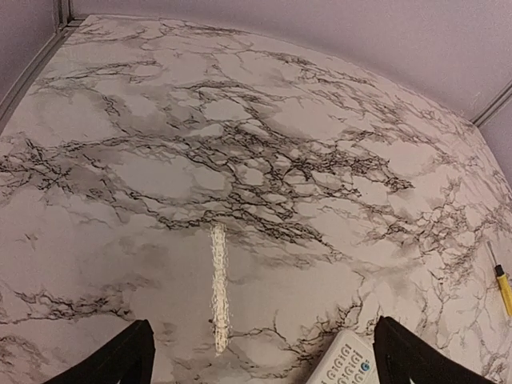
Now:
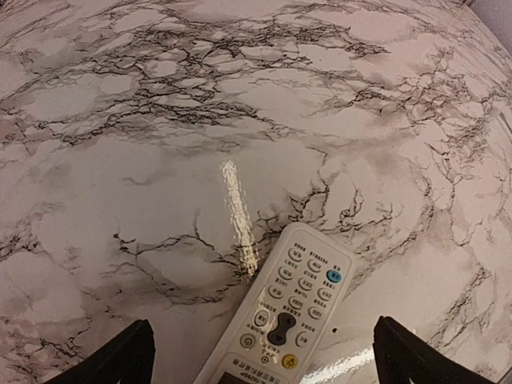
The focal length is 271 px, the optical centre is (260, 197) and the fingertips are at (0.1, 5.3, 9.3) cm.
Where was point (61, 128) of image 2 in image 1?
[156, 206]
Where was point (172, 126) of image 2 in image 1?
[260, 236]
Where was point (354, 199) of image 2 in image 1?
[377, 312]
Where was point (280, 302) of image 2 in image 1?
[333, 381]
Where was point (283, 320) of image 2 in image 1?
out of view
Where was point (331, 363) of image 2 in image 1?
out of view
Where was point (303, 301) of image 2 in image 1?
[346, 381]
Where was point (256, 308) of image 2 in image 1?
out of view
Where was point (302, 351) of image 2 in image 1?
out of view
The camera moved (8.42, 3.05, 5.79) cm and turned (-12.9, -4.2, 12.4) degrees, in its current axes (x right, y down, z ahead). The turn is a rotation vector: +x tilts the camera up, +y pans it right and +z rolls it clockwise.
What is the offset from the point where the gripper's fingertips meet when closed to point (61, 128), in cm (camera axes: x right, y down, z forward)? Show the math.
In image 1: (156, 206)
Lens distortion: too large to triangulate
Depth by eye ≈ 17.2 cm
Right of the camera ≈ -16.1 cm
Down from the camera ≈ -5.6 cm
From the fingertips = (right, down, depth) - fingertips = (-16.1, -5.6, 17.2) - (0.1, 5.3, 9.3) = (-16.2, -10.9, 7.9) cm
Is that point where the fingertips would close? no
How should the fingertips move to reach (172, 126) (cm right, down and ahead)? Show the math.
In image 1: (260, 236)
Lens distortion: small
Without the rotation = (260, 236) rotated by (12.9, 4.2, -12.4) degrees = (282, 172)
Disparity in x = 282 - 172 = 110 px
Pixels from centre = 282 - 260 = 22 px
Depth = (focal length · move right - pixels from centre · move ahead) / disparity = (271 · 8.42 - 22 · 5.79) / 110 = (2281.82 - 127.38) / 110 = 2154.44 / 110 = 19.6 cm
Right of the camera ≈ -6.8 cm
Down from the camera ≈ -5.5 cm
From the fingertips = (right, down, depth) - fingertips = (-6.8, -5.5, 19.6) - (0.1, 5.3, 9.3) = (-6.9, -10.8, 10.3) cm
Is that point where the fingertips would close? no
